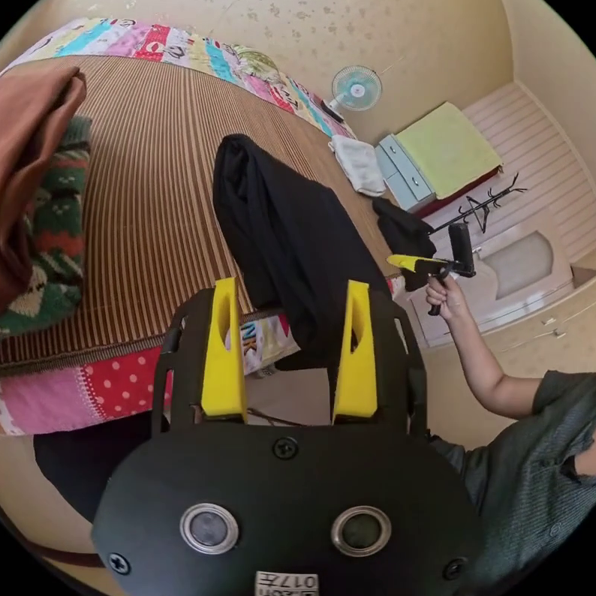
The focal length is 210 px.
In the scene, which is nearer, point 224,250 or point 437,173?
point 224,250

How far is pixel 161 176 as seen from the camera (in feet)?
0.92

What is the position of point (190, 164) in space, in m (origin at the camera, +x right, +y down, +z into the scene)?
(-0.211, -0.257, 0.330)

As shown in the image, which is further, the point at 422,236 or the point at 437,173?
the point at 437,173

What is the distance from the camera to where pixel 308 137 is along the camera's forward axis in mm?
797

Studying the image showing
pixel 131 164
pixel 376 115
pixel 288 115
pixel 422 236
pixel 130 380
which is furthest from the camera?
pixel 376 115

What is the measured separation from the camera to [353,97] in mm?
1203

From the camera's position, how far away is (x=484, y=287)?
2.10 meters

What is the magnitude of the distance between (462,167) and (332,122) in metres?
1.75

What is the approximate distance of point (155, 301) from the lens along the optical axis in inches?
8.99

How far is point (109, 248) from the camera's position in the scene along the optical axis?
0.20m

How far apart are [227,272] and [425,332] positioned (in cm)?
320.6

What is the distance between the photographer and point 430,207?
2.25 meters

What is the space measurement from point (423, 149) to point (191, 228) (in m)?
2.96

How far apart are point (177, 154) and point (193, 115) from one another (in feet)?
0.65

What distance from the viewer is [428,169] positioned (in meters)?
2.00

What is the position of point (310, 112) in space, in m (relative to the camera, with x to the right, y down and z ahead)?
(0.085, -1.185, 1.041)

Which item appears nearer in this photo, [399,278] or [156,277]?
[156,277]

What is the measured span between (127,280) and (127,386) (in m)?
0.13

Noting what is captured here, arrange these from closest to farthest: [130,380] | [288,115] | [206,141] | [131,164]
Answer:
[130,380]
[131,164]
[206,141]
[288,115]

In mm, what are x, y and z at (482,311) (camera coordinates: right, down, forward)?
(2400, 211, 2147)

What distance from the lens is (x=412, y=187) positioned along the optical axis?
2.09 meters

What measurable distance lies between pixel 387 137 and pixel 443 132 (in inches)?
29.26
